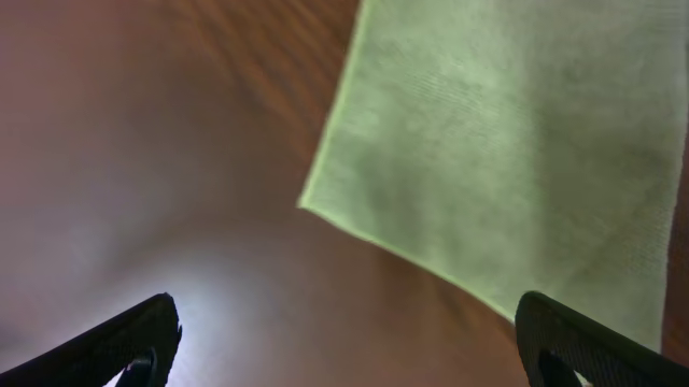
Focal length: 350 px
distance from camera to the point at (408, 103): 215 mm
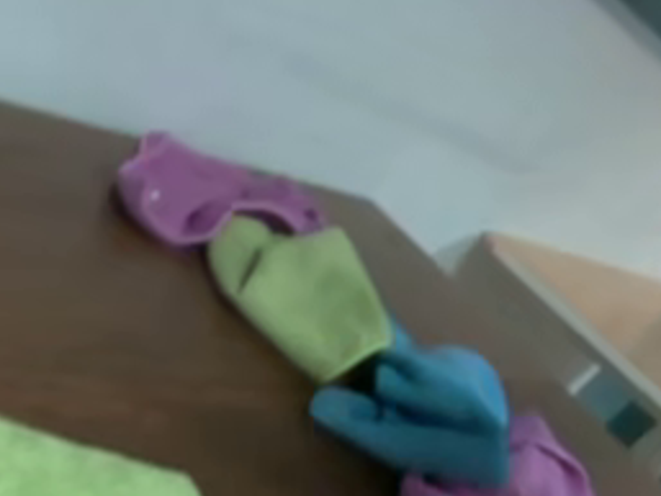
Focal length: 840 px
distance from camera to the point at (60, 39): 698 mm
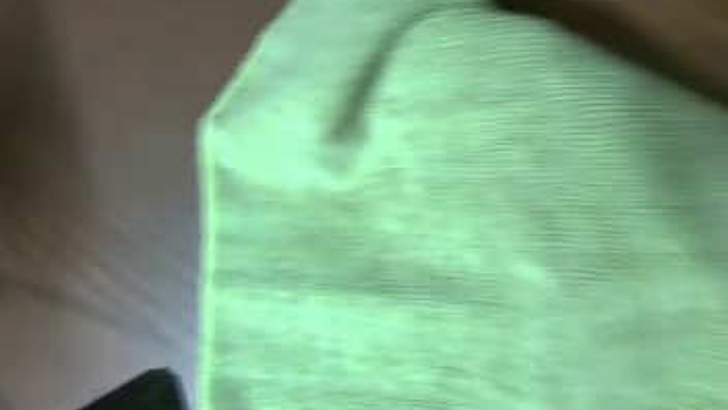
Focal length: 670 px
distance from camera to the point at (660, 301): 200 mm
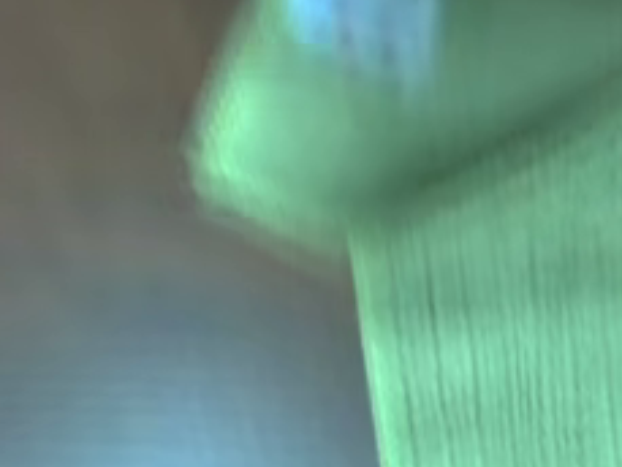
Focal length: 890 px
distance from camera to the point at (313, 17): 191 mm
